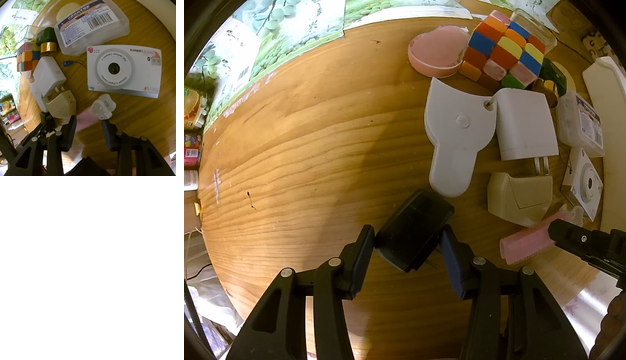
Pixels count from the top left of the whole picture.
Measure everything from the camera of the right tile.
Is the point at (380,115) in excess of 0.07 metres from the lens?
Yep

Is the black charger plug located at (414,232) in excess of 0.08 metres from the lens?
Yep

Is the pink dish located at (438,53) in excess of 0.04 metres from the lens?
Yep

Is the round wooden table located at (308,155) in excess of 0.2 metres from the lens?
Nope

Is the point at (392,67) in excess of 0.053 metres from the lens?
Yep

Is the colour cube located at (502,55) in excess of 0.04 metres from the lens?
Yep

